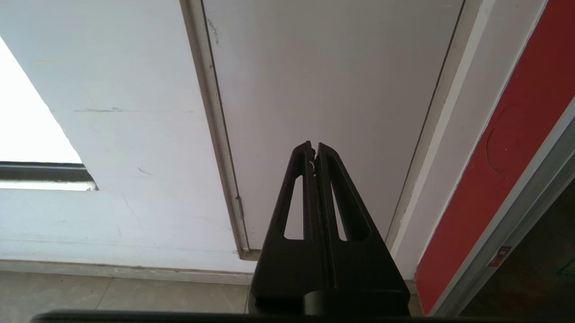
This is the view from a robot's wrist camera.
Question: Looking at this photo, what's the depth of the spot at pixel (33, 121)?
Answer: 81.5 centimeters

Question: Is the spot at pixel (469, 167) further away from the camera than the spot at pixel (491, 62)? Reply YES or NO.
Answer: YES

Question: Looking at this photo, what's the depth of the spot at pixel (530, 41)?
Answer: 52.2 centimeters

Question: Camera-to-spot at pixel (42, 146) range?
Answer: 87.5 centimeters

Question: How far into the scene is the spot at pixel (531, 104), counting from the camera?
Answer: 51.8 centimeters

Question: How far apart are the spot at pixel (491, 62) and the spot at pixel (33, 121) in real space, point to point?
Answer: 114.5 centimeters

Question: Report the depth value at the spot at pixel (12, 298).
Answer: 115.0 centimeters

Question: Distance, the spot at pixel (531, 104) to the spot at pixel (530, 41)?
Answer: 11.4 centimeters

